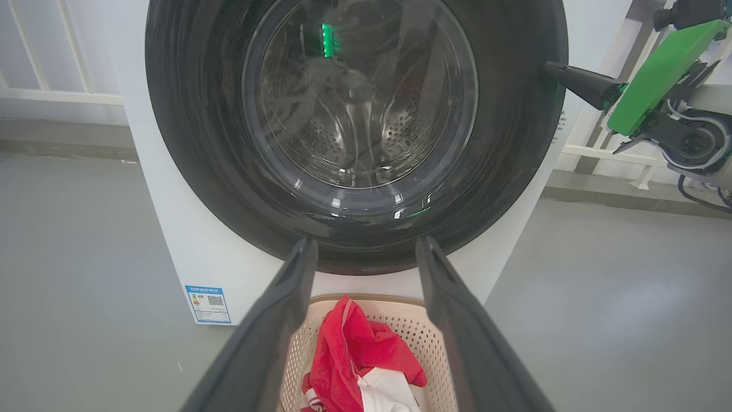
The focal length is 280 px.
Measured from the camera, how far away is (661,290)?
38.36 inches

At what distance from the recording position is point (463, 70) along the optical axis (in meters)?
0.35

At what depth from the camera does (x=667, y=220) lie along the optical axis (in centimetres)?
137.8

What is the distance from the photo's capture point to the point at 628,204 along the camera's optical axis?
141.1cm

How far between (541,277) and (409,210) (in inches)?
27.94

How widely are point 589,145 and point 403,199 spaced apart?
53.20 inches

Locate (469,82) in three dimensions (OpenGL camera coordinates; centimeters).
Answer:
(13.4, 18.0, -35.9)

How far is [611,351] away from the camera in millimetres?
708

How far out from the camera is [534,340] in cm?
68.8

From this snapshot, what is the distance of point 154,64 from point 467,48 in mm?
358

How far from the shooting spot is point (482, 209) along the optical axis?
0.42m

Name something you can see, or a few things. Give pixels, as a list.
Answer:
- steel drum [394,134]

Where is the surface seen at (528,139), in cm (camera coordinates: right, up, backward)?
(21.6, 10.8, -36.9)

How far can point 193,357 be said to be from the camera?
1.636 ft

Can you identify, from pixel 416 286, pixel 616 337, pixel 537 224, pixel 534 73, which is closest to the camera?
pixel 534 73

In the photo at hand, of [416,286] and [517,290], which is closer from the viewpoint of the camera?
[416,286]

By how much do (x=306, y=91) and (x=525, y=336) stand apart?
74.7 cm

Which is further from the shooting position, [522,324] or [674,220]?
[674,220]
